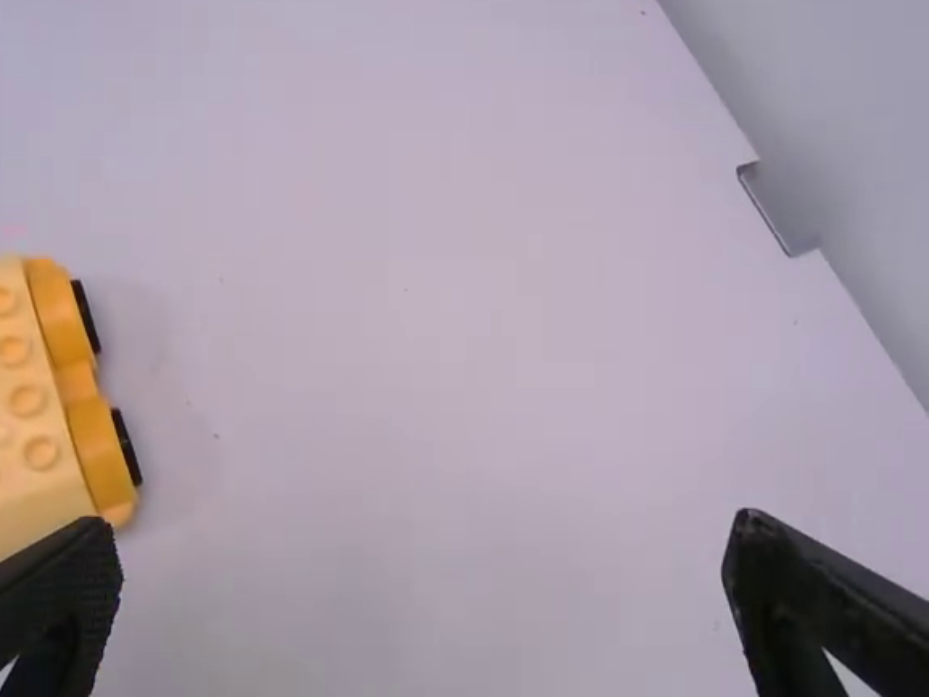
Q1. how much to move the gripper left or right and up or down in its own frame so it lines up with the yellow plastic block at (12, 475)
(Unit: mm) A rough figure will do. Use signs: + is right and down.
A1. -110, 39

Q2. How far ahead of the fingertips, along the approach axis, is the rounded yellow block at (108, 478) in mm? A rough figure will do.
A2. 74

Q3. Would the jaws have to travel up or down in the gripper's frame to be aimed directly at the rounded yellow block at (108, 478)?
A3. down

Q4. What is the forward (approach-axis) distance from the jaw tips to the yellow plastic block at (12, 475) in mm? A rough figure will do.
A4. 63

